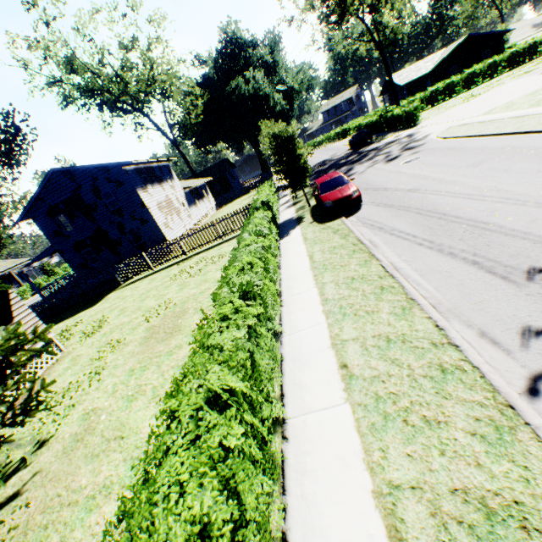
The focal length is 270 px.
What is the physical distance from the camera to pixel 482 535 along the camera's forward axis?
2.58 metres

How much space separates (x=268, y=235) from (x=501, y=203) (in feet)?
26.5

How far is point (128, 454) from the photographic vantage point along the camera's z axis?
559cm

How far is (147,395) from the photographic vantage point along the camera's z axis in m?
7.10

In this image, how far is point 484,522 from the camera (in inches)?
104

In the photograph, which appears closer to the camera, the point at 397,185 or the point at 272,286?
the point at 272,286

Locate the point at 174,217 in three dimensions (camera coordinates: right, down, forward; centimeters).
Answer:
(-987, -548, 2759)

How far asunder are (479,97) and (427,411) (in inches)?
1408

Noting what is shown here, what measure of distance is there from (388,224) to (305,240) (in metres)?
3.53

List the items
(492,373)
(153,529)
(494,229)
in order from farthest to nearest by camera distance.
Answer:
(494,229)
(492,373)
(153,529)

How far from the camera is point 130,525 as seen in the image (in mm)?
2414

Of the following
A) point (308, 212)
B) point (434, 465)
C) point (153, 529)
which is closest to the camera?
point (153, 529)

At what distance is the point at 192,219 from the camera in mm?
31875

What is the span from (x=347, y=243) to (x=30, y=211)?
2824 centimetres

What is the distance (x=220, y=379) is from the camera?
12.0 feet

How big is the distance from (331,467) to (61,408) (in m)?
8.98

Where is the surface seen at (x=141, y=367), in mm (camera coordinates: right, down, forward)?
(-4111, 3067, 8570)

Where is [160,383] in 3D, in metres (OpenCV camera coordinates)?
(-3.00, 3.05, 7.36)

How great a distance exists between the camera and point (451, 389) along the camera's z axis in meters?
3.86

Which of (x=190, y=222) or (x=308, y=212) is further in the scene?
(x=190, y=222)

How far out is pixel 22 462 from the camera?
691cm

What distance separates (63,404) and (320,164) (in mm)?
35591

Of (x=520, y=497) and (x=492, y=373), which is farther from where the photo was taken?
(x=492, y=373)
